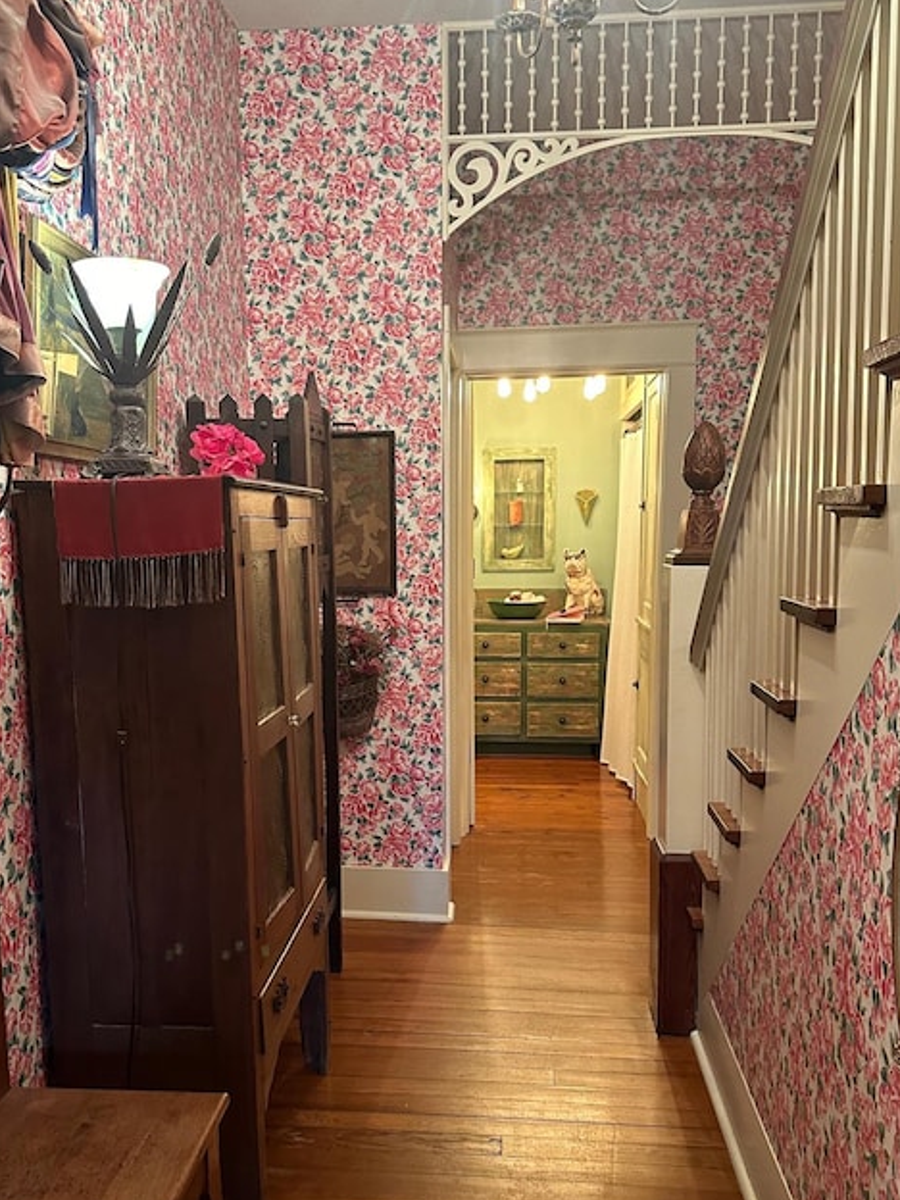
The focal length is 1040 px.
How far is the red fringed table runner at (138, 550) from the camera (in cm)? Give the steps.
Edges: (55, 542), (225, 542)
True span ≈ 32.5 cm
Span in the image = 225 - 55 = 170 px
Distance = focal length * true span / span in the image = 1040 * 32.5 / 170 = 198.8 cm
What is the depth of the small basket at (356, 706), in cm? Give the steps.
Edges: (357, 672), (357, 742)
True span ≈ 26.7 cm
Span in the image = 742 - 672 = 70 px
Distance = focal length * true span / span in the image = 1040 * 26.7 / 70 = 396.7 cm
